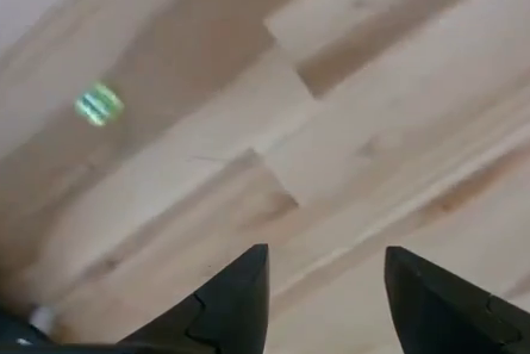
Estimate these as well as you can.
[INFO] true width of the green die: 2.0 cm
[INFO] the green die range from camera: 18.2 cm
